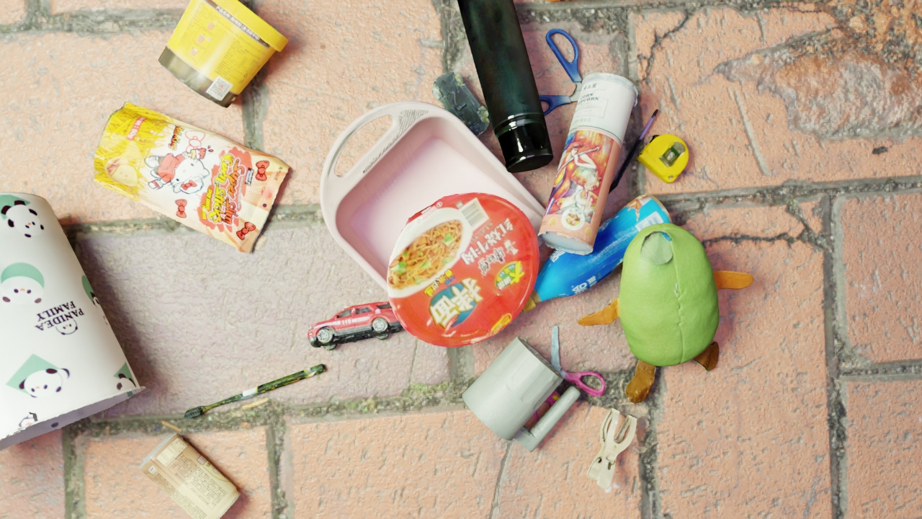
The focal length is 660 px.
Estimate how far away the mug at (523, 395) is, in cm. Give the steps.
Edge pixels: (489, 365), (554, 427)
Physical span parallel to the image plane: about 11.3 cm
Apparent span = sqrt((554 - 489)^2 + (427 - 365)^2) = 90 px
Depth = focal length * physical span / apparent span = 660 * 11.3 / 90 = 82.9 cm
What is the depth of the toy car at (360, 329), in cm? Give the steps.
Edge pixels: (307, 334), (396, 317)
Physical span parallel to the image plane: about 11.5 cm
Apparent span = sqrt((396 - 307)^2 + (334 - 317)^2) = 91 px
Depth = focal length * physical span / apparent span = 660 * 11.5 / 91 = 83.4 cm
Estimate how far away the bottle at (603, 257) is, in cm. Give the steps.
Edge pixels: (524, 310), (669, 214)
Physical span parallel to the image plane: about 22.3 cm
Apparent span = sqrt((669 - 524)^2 + (310 - 214)^2) = 174 px
Depth = focal length * physical span / apparent span = 660 * 22.3 / 174 = 84.6 cm
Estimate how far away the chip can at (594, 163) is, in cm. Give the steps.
Edge pixels: (613, 74), (563, 250)
Physical span parallel to the image plane: about 22.5 cm
Apparent span = sqrt((613 - 563)^2 + (250 - 74)^2) = 183 px
Depth = focal length * physical span / apparent span = 660 * 22.5 / 183 = 81.1 cm
